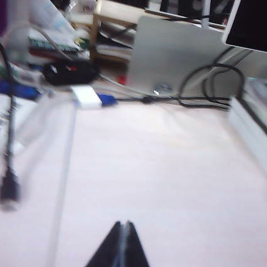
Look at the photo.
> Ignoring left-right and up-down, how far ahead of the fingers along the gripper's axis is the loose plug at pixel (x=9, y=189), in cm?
16.1
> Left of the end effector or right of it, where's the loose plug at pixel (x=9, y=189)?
left
